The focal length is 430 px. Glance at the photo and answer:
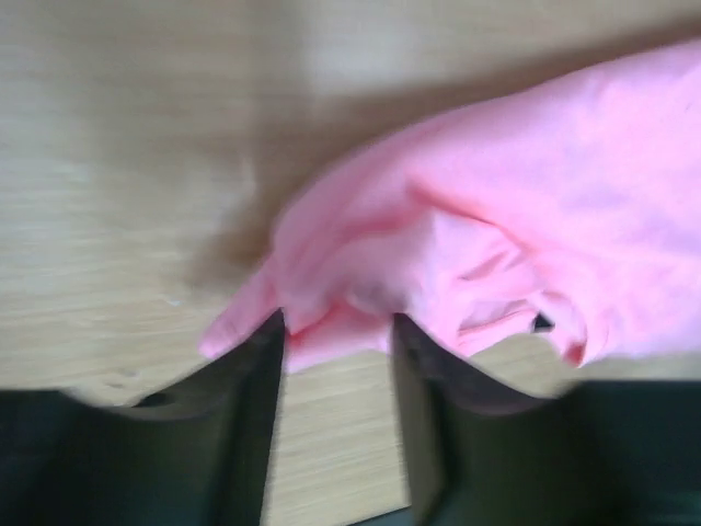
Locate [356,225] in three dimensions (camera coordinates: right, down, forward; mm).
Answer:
(2, -17, 186)

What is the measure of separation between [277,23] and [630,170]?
0.196 metres

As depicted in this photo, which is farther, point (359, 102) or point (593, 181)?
point (593, 181)

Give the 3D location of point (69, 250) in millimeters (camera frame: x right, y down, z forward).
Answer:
(-118, -6, 178)

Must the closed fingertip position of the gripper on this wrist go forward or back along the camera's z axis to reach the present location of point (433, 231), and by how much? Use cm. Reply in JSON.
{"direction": "forward", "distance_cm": 4.2}

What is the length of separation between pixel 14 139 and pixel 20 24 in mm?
38

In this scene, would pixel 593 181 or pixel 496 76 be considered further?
pixel 593 181

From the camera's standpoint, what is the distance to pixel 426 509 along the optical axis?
0.083 m

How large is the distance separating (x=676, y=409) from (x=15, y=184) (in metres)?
0.198

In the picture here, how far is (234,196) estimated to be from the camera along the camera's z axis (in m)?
0.187

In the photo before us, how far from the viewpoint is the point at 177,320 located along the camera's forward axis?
0.707 ft

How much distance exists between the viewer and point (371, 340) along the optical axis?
0.581 feet

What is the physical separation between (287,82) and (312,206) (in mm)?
51

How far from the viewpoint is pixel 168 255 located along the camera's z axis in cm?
19.3

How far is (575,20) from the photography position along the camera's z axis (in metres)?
0.190

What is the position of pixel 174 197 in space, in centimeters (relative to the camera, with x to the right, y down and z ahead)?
(-7.4, -2.8, 17.9)

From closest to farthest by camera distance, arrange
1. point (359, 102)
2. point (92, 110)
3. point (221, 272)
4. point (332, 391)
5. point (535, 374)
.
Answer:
1. point (92, 110)
2. point (359, 102)
3. point (221, 272)
4. point (332, 391)
5. point (535, 374)

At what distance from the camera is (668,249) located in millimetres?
274

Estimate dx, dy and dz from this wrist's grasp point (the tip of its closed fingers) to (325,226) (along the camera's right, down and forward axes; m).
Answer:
(-0.008, -0.035, 0.037)

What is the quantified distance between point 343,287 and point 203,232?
6.9 cm

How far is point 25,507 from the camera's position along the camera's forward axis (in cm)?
3.0

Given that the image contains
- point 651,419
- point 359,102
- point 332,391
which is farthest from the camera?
point 332,391

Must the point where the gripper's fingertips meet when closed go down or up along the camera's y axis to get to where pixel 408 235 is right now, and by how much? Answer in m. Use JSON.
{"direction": "up", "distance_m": 0.031}

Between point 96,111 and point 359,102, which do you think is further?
point 359,102

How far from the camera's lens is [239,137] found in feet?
0.568

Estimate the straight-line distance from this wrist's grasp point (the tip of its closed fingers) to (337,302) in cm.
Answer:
2.8

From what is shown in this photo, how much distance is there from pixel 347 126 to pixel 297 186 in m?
0.035
